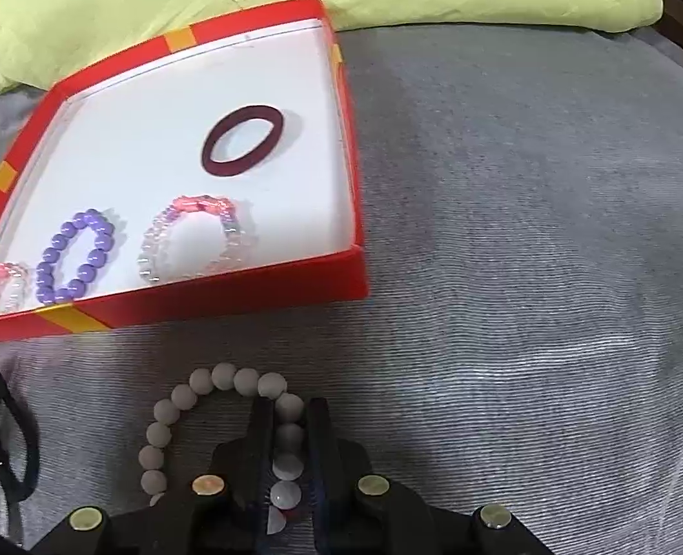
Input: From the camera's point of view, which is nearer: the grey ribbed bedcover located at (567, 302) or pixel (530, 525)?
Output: Pixel (530, 525).
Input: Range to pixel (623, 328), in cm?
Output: I'd say 13.3 cm.
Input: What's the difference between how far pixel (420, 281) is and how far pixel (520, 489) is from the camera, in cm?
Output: 4.5 cm, approximately.
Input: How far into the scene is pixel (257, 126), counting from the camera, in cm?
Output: 21.2 cm or so.
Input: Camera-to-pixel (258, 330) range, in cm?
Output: Roughly 14.9 cm from the viewpoint.
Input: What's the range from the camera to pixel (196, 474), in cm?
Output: Around 12.1 cm.
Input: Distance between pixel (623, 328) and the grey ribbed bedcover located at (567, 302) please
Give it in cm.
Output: 2.9 cm or so.
